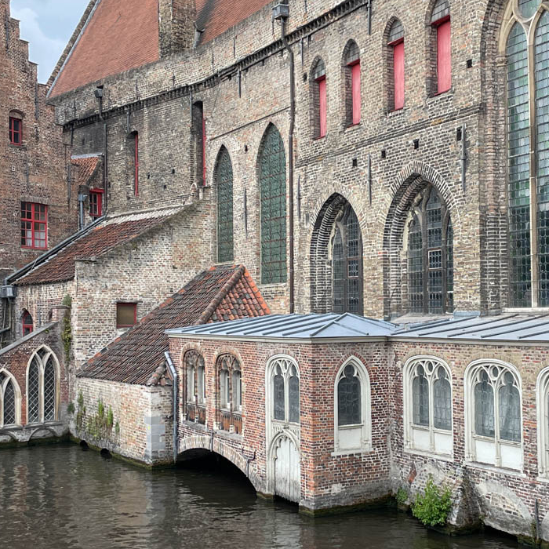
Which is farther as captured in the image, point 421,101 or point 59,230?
point 59,230

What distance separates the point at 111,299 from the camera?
67.8 ft

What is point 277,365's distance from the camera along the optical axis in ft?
43.4

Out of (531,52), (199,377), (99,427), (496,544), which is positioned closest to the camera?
(496,544)

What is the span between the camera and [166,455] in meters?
16.5

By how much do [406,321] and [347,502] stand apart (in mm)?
4087

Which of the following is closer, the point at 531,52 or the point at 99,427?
the point at 531,52

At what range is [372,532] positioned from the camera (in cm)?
1133

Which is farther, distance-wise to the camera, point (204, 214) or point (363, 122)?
point (204, 214)

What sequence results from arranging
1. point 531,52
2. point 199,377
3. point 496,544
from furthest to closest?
point 199,377 → point 531,52 → point 496,544

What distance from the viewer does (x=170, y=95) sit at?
23709 mm

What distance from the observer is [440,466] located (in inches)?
462

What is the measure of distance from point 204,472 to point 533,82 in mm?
9082

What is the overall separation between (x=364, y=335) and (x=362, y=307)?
4.22m

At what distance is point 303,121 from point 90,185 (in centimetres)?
963

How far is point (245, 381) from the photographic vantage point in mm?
14049

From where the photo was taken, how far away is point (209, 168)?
22.9 meters

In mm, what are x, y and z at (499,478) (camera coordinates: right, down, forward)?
(2865, 2592, 10694)

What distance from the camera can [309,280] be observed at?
1851 centimetres

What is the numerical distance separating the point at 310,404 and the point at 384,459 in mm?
1547

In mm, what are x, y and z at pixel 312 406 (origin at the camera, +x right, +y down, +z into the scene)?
(556, 1910, 12266)

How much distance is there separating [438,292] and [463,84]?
3673 millimetres

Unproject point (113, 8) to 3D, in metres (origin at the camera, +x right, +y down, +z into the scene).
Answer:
(-5.77, -9.55, 30.33)
